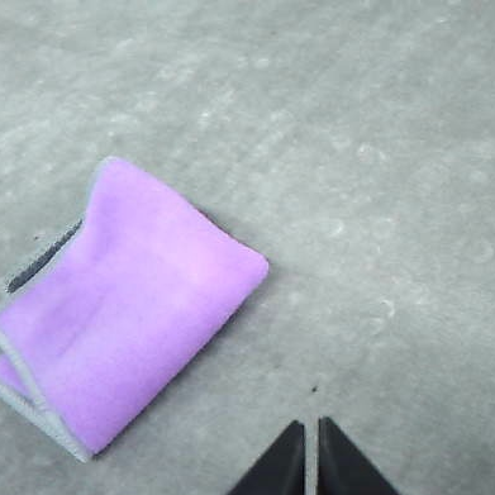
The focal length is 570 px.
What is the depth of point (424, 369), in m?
0.28
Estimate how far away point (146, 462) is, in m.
0.27
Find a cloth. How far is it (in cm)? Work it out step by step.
Position in the image: (117, 318)
Edges: (16, 409), (194, 208)
Size in the image = √((194 − 16)² + (409 − 208)²) = 268 px
True size ≈ 13.9 cm
Distance = focal length × true size / size in the image = 570 × 13.9 / 268 = 29.6 cm
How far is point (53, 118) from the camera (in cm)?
43.6
